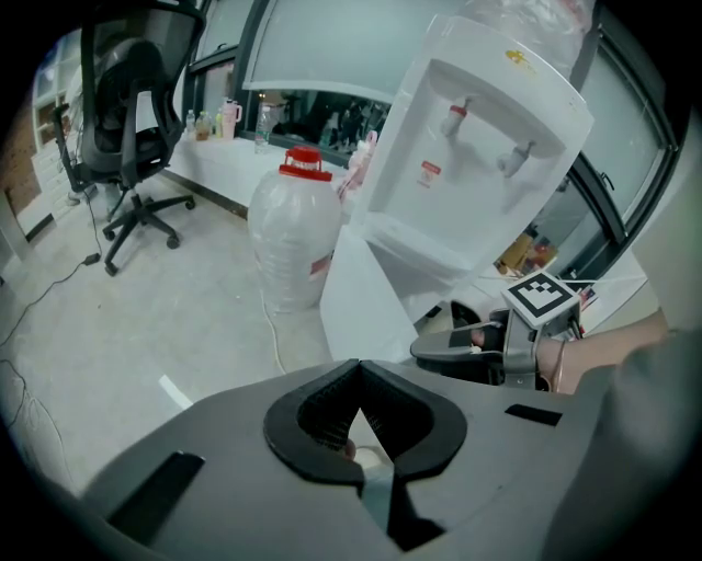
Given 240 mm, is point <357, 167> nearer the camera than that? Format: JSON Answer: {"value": false}
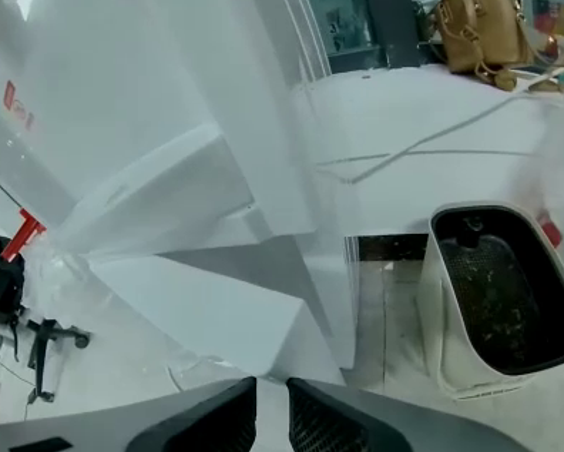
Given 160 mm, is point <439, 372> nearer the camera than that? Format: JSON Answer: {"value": false}
